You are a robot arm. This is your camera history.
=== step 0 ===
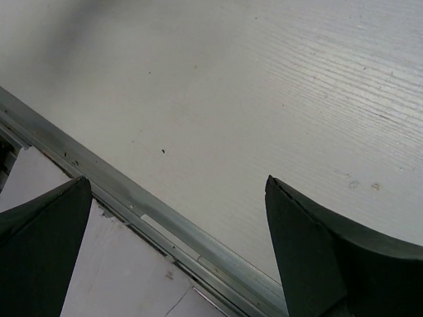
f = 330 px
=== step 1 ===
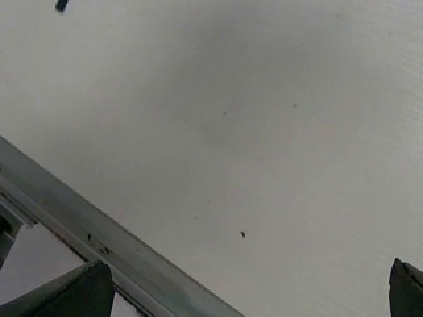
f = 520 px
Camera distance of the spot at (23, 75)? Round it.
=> Approximately 20 inches.
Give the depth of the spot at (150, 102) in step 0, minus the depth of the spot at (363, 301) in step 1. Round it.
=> 2 inches.
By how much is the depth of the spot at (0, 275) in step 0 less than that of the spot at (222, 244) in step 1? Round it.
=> 10 inches.
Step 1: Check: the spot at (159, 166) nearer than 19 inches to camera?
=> Yes.
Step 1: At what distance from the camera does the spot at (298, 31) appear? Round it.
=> Approximately 14 inches.
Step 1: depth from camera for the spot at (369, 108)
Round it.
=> Approximately 12 inches.
